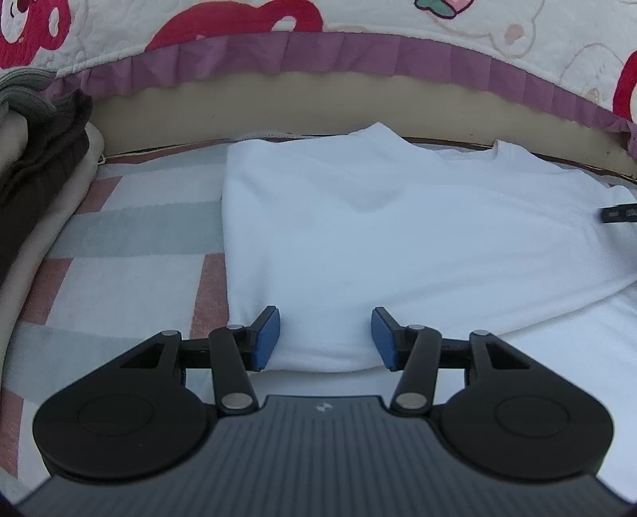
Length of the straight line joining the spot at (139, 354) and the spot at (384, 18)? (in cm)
Just about 33.6 centimetres.
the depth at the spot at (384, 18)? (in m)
Its depth is about 0.228 metres.
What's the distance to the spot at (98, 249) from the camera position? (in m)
Estimated at 0.214 metres.
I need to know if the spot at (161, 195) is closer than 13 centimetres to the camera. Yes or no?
No.
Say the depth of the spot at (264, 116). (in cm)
About 30.6 centimetres.
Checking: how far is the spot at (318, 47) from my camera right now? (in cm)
Estimated at 25.2 centimetres.
